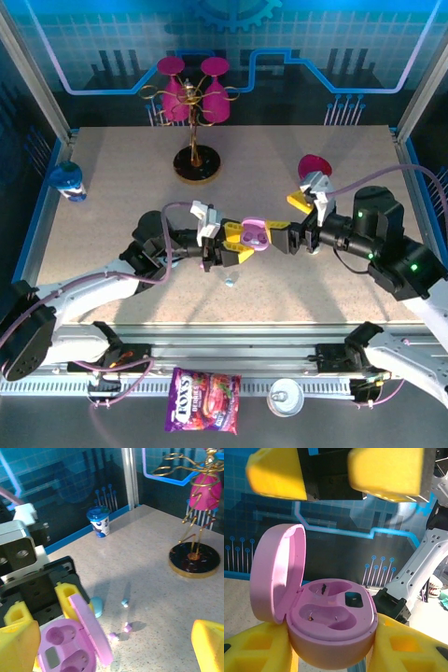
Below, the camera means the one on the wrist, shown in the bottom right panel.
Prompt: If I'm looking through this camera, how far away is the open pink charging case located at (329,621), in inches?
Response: 3.0 in

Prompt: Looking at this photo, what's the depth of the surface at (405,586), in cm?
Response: 38.9 cm

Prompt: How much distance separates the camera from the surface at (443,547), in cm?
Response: 39.6 cm

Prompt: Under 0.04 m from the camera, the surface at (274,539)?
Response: No

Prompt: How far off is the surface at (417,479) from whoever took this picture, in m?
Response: 0.090 m

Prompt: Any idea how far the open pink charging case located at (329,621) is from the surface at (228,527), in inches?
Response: 27.6 in

